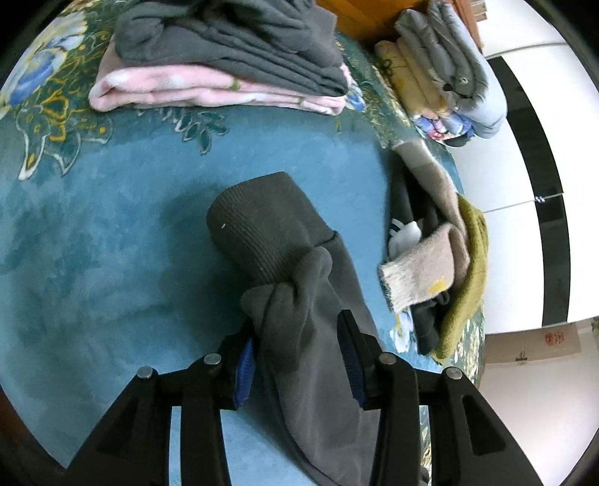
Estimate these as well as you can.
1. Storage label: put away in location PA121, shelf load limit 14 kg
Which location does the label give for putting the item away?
The label gives location PA121.
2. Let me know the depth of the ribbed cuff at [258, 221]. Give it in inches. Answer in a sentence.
I'd say 5.4 inches.
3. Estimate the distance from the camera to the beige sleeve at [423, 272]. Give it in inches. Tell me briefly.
Around 12.7 inches.
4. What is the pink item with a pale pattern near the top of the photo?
It is a folded piece of pink patterned fabric.
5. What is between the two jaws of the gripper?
A dark grey piece of clothing with a ribbed end is between the jaws.
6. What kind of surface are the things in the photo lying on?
A blue cloth with a floral pattern
